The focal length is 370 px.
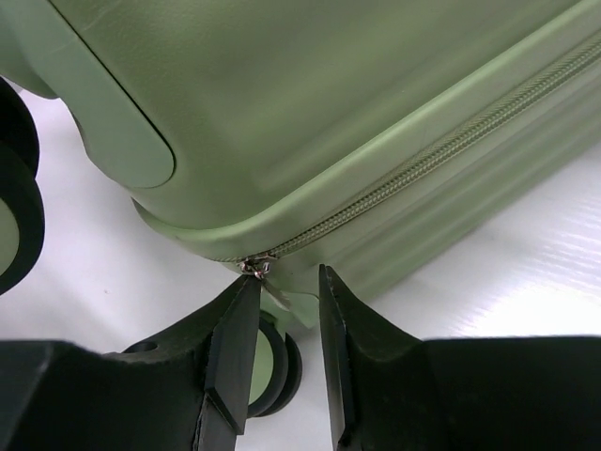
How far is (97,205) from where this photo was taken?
1.242ft

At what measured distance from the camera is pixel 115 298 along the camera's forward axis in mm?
303

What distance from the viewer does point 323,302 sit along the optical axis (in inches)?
4.75

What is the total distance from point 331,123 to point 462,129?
55 millimetres

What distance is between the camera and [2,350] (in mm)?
34

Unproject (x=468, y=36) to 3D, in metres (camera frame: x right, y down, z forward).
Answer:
(0.051, -0.059, 0.113)

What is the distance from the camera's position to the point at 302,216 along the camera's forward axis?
123 mm

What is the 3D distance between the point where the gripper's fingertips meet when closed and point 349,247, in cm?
2.8

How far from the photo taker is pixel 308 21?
8.8cm

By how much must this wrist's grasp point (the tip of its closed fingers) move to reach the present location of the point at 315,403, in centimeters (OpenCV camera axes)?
(1.3, 8.3, 6.5)

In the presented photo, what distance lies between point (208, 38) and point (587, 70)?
6.30 inches

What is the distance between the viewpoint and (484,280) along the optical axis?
0.221m

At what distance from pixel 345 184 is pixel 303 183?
14 millimetres

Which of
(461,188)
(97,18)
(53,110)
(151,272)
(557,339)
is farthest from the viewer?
(53,110)

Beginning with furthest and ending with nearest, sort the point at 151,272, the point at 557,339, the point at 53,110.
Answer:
the point at 53,110 → the point at 151,272 → the point at 557,339

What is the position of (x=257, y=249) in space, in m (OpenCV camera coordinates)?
(-0.015, 0.007, 0.126)

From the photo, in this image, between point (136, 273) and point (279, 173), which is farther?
point (136, 273)

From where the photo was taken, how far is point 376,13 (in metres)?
0.096

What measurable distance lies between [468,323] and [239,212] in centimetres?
16.2

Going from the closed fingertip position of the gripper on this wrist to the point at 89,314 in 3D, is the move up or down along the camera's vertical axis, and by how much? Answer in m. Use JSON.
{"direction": "down", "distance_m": 0.052}

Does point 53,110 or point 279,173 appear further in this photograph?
point 53,110

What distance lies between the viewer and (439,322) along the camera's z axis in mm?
218

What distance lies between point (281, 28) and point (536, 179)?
0.217m

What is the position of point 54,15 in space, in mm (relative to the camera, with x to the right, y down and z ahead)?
(-49, -42, 73)

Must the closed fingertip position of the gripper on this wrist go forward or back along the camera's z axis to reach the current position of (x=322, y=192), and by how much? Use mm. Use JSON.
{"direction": "back", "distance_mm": 30}

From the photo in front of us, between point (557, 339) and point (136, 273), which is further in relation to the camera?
point (136, 273)
